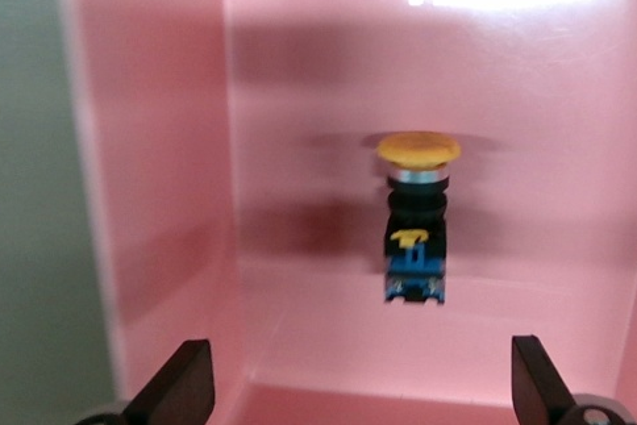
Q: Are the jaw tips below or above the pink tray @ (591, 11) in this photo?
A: below
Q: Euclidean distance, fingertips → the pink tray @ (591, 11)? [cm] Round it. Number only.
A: 18
